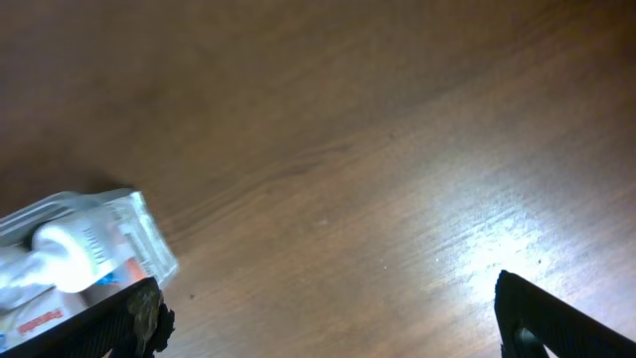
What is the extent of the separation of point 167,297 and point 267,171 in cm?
19.0

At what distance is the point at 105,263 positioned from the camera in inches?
10.69

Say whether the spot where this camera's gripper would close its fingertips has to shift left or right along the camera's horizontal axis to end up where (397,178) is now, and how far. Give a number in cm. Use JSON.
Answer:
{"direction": "right", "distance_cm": 9.0}

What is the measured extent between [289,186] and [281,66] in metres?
0.126

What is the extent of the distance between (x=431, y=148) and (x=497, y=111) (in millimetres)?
78

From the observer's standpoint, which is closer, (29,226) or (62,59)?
(29,226)

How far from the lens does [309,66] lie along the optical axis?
0.331 metres

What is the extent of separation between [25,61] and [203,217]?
0.793ft

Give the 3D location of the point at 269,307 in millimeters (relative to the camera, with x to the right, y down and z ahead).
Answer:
(-52, 150, 372)

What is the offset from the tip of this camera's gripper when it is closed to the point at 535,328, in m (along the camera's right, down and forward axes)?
(0.053, 0.001, -0.018)

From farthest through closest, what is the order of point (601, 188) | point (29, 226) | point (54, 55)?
point (601, 188)
point (54, 55)
point (29, 226)

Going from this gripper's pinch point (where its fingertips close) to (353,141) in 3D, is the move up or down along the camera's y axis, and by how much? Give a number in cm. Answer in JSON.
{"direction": "up", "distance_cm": 7.3}

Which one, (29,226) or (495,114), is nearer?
(29,226)

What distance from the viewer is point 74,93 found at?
1.098ft

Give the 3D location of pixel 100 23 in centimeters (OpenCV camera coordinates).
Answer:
(-21.8, -15.7, 32.4)

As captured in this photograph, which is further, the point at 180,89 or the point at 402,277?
the point at 402,277

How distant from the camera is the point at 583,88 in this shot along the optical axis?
0.334 meters

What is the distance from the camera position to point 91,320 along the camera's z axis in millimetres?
68

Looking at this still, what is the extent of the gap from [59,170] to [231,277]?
0.220 meters

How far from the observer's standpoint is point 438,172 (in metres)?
0.348

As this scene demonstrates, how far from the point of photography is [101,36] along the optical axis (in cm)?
32.6

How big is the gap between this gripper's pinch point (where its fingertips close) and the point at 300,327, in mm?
315

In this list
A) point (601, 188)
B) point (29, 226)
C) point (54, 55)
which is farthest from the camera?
point (601, 188)

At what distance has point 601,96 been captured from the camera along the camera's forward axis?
33.5 cm

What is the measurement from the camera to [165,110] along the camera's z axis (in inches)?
13.29

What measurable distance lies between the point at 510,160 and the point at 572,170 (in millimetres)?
71

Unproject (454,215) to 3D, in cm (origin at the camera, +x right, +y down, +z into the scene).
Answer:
(15.4, 4.1, 35.5)
